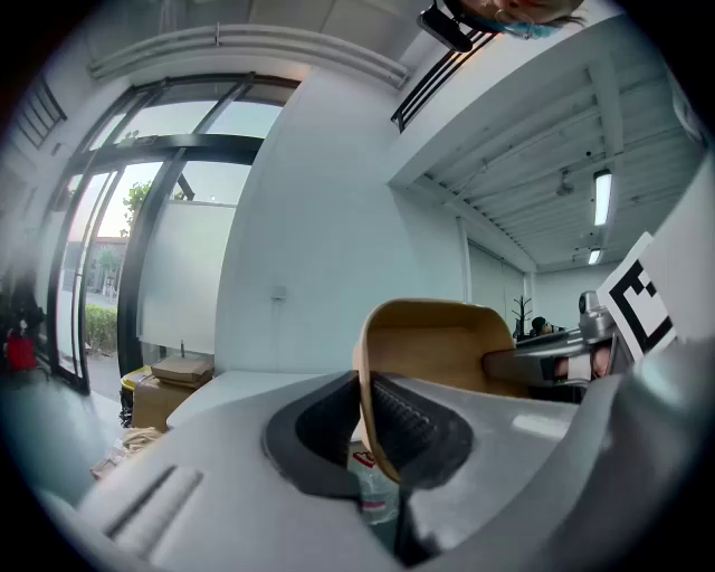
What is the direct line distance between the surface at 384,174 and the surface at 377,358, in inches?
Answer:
69.6 in.
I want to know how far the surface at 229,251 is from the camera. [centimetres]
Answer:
86.6 cm.
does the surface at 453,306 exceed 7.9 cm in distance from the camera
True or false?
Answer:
True.
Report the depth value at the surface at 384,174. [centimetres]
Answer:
144.8 cm.
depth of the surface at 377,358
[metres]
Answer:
0.139 m.
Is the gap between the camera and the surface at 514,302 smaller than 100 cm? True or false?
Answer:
False.
